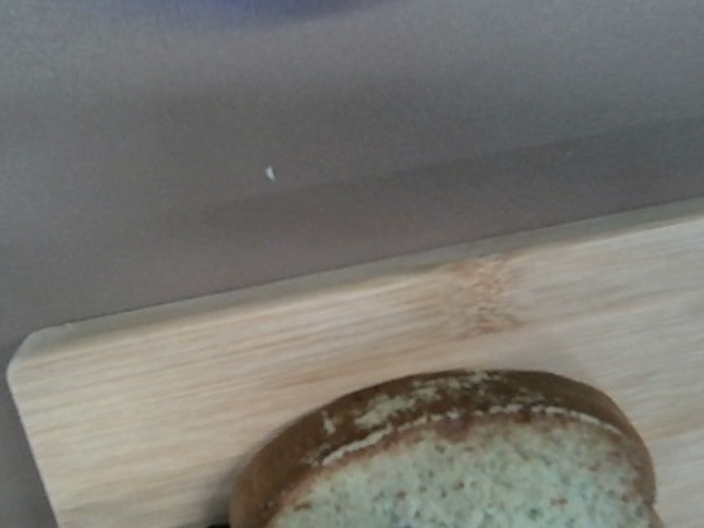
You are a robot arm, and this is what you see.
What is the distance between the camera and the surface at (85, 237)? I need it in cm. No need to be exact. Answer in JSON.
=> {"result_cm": 15}
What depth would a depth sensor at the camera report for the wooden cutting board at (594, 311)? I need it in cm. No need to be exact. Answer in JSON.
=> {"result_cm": 16}
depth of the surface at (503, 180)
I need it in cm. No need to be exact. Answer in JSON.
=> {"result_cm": 16}
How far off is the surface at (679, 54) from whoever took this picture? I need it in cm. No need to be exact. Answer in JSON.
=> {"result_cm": 16}
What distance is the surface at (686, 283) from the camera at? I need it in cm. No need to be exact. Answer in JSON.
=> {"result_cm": 16}
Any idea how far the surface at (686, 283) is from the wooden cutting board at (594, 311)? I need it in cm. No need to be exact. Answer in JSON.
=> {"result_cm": 2}
